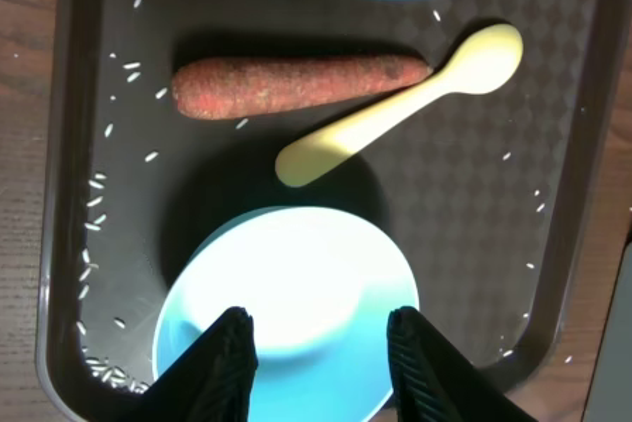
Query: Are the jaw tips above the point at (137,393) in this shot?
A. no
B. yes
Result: B
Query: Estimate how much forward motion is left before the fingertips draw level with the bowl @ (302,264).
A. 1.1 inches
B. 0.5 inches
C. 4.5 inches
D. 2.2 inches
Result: C
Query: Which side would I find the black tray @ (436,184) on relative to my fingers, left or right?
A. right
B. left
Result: A
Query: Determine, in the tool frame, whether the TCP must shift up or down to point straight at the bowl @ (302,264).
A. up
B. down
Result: B
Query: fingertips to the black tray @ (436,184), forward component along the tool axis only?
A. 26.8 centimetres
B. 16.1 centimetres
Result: B
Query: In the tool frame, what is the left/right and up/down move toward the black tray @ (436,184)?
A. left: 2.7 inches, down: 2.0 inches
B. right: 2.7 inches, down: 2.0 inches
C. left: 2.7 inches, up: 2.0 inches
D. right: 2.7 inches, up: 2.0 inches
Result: B
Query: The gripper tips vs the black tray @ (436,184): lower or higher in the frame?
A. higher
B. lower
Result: B
